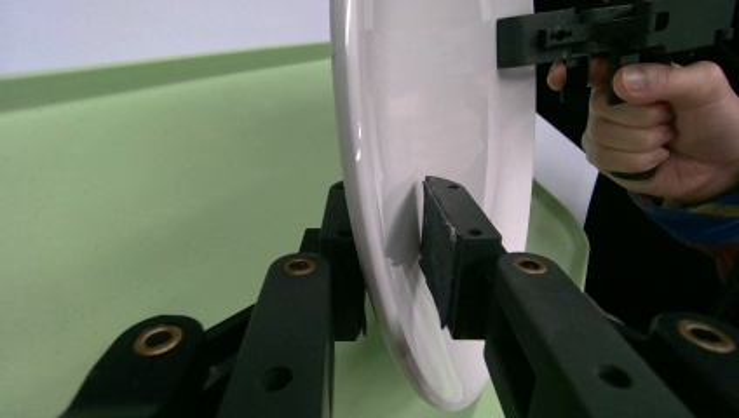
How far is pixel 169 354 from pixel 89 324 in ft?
0.294

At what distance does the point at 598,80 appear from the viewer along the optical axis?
231mm

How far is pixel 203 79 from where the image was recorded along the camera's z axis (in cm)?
21.5

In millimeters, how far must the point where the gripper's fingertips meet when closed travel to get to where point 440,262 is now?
21

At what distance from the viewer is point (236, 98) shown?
220 millimetres

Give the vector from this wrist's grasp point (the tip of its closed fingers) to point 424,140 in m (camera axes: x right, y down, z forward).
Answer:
(0.011, -0.028, 0.033)

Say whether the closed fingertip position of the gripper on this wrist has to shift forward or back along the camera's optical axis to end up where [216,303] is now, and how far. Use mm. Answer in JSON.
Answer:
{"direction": "forward", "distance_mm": 33}

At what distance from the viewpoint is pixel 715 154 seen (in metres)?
0.231

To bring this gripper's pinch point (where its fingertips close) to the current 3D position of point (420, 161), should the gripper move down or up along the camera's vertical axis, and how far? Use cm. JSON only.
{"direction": "up", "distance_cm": 2.0}

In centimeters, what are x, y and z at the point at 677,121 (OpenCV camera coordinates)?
(18.6, -5.3, 22.6)

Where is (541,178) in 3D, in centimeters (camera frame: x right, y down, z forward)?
(16.8, -3.0, 37.0)

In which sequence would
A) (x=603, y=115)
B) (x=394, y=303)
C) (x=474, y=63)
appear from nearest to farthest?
1. (x=394, y=303)
2. (x=474, y=63)
3. (x=603, y=115)

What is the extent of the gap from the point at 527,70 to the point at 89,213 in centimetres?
23.3

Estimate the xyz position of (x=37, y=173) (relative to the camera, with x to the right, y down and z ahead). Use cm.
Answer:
(-12.5, -1.4, 14.1)

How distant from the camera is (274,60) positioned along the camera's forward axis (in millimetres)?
255

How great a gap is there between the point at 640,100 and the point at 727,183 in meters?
0.101

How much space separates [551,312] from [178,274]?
0.432 ft

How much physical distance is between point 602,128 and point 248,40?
0.247 metres

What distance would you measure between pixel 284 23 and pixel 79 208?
0.236m

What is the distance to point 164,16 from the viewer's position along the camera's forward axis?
0.240m

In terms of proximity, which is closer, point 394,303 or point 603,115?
point 394,303

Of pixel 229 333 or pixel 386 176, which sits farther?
pixel 386 176

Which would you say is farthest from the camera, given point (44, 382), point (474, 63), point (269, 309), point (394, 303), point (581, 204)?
point (581, 204)

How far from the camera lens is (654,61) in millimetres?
209

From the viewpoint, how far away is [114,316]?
0.411 ft

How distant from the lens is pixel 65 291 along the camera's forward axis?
12.3cm

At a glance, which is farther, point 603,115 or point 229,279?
point 603,115
